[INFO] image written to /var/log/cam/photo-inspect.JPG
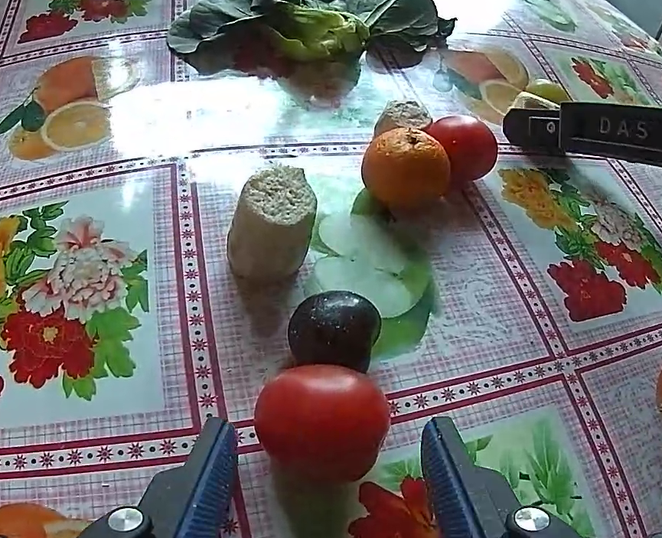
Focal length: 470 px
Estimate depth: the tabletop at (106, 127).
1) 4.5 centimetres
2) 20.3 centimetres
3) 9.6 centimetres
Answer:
2
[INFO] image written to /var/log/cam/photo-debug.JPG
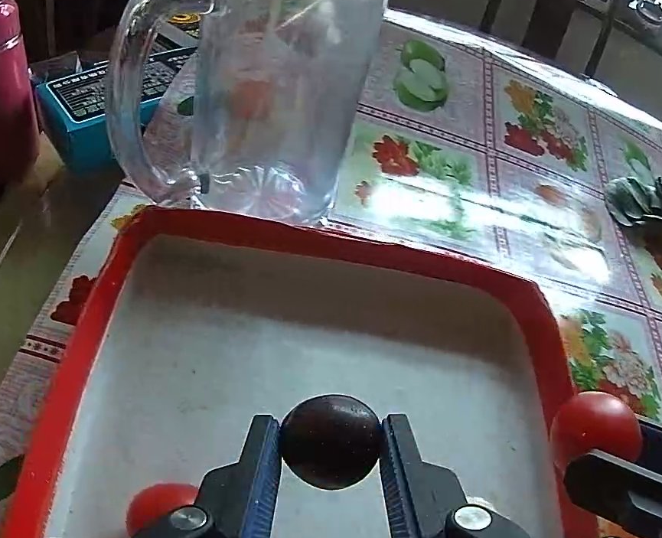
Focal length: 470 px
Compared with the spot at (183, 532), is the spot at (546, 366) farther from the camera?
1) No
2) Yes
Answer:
2
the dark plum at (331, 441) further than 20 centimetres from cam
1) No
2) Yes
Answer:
1
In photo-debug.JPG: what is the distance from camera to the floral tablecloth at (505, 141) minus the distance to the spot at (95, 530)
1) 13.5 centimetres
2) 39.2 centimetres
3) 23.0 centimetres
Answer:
3
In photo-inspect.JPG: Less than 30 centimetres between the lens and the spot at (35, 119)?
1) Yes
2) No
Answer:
1
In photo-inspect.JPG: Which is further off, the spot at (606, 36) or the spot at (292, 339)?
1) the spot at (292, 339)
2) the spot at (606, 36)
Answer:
2
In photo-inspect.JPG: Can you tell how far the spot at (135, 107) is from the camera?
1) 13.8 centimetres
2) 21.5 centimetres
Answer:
2
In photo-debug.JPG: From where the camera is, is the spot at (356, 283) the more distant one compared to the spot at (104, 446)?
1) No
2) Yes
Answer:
2
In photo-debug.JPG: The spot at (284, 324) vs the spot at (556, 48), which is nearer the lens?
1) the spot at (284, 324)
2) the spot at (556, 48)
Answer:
1
